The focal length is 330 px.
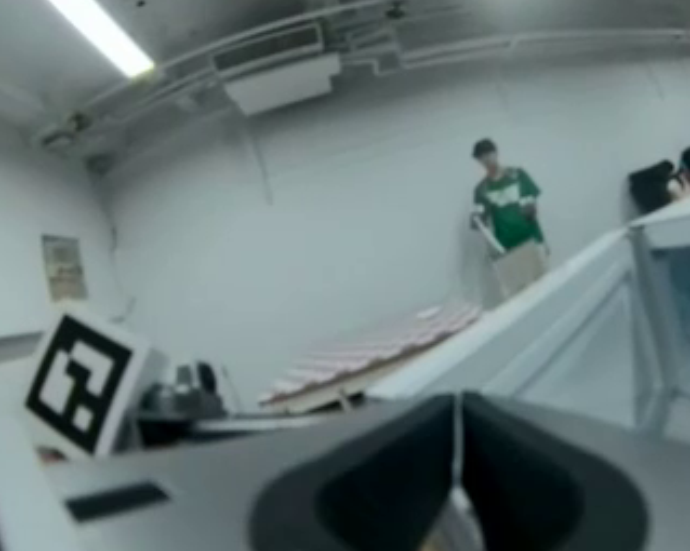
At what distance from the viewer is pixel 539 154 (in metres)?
2.842

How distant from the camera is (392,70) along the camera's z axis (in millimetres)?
2740

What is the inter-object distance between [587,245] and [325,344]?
2.800 meters

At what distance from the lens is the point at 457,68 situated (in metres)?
2.972

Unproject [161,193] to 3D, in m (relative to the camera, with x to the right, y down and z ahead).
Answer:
(-1.932, -0.790, 3.345)

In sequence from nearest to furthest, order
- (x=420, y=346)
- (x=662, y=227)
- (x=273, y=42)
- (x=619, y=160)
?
(x=662, y=227) < (x=420, y=346) < (x=273, y=42) < (x=619, y=160)

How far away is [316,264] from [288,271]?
272 millimetres

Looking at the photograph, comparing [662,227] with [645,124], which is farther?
[645,124]

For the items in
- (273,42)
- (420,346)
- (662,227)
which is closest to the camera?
(662,227)

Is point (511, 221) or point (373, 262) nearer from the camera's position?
point (511, 221)

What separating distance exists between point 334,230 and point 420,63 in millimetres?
1764

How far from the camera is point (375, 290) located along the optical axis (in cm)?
305.7

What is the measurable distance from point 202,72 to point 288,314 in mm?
2299

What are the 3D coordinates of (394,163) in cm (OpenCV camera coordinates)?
(44.8, -109.2, 304.5)

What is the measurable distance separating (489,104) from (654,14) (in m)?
3.183

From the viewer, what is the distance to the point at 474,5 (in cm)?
255.1

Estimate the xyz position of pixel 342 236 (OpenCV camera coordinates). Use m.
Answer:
(-0.026, -0.361, 3.100)

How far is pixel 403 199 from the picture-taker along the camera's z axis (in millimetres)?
3030

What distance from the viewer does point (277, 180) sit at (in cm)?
318.8

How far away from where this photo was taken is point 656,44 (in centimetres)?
253.4

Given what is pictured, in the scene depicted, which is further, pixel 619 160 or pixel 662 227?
pixel 619 160

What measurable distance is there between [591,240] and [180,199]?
169.21 inches

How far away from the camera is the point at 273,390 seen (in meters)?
1.436
